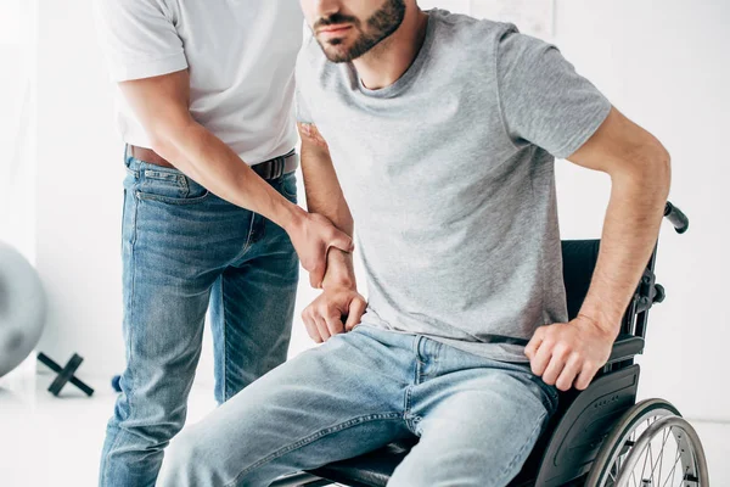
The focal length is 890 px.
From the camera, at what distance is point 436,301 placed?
144 cm

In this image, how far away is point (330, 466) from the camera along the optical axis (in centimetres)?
141

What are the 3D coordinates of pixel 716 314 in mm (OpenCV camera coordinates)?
(1280, 259, 3248)

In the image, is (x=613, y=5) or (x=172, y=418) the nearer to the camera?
(x=172, y=418)

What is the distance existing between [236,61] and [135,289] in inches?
19.1

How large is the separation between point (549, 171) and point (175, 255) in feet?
2.46

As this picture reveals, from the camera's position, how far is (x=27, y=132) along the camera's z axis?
4074 mm

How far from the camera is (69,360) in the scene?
149 inches

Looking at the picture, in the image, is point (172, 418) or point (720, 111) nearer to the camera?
point (172, 418)

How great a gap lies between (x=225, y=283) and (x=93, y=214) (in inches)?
91.1

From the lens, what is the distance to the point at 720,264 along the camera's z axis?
10.6 ft

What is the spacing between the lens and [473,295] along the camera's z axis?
1.41m

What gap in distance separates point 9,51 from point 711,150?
3.02 metres

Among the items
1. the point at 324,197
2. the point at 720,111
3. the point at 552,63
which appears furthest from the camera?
the point at 720,111

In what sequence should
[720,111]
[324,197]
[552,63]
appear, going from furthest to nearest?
[720,111] > [324,197] > [552,63]

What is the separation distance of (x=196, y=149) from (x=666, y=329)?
2.24 metres

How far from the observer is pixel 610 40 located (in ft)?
10.7

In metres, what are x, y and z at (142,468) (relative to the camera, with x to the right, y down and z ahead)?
(-0.45, 0.45, 1.79)

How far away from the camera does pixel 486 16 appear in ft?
11.1

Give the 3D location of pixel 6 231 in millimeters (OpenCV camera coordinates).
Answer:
(-1687, -54, 4195)

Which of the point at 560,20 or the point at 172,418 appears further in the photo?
the point at 560,20

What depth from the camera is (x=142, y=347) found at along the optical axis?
1.76 metres

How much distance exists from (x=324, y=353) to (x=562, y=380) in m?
0.41
